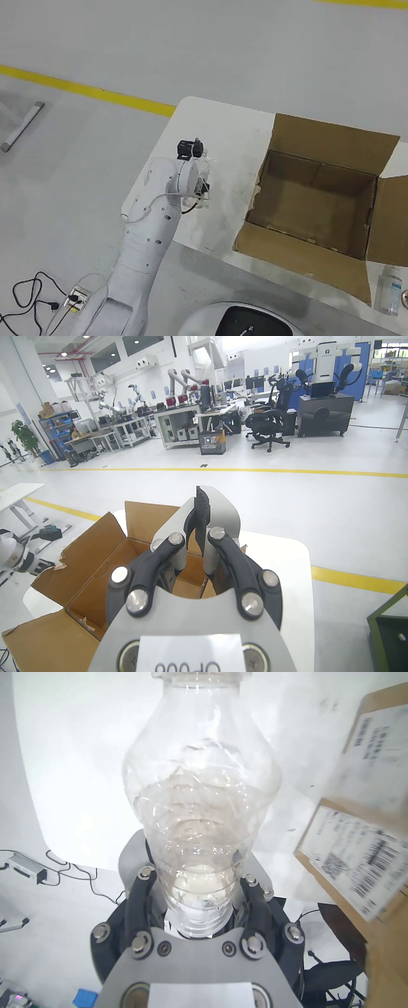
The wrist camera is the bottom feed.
Input: Distance from the white table at (79, 767) to the floor at (70, 909)?
Output: 1.596 metres
Input: I want to know how far the floor at (70, 909) is from the camera.
Output: 1.269 metres
Input: What's farther from the viewpoint: the white table at (79, 767) or pixel (103, 828)?
Output: pixel (103, 828)
Input: How much is the distance from pixel (353, 842) to pixel (270, 893)?
Output: 0.147 metres
Input: Guess how far pixel (136, 893) is from the lens.
Output: 0.084 metres
Input: How far does pixel (270, 893) lie from the point of view of this shot?
Output: 0.093 metres
Input: Along the viewing direction, how far away is pixel (43, 906)?
Output: 1.274 metres
